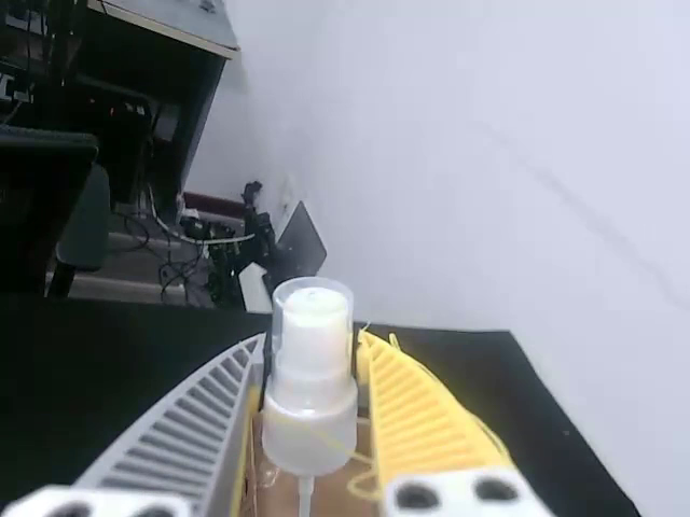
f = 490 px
Prompt: Which is more close to camera, pixel <202, 97> or pixel <618, 170>?
Response: Pixel <618, 170>

Prompt: Depth reading at pixel <664, 269>?
Response: 57.2 centimetres

Prompt: distance pixel <604, 139> and pixel <620, 71>
Response: 8.3 centimetres

Prompt: What depth does the camera see pixel <620, 71> at?
Response: 61.0 centimetres

Prompt: Do you think pixel <604, 139> or pixel <150, 206> is closer to the camera?
Response: Pixel <604, 139>

Prompt: Estimate how far from the lens pixel <451, 166> is.
Response: 83.8 centimetres

Prompt: Estimate, in the real 3D scene, the distance from pixel <202, 97> to pixel <618, 170>.
Response: 121.5 centimetres

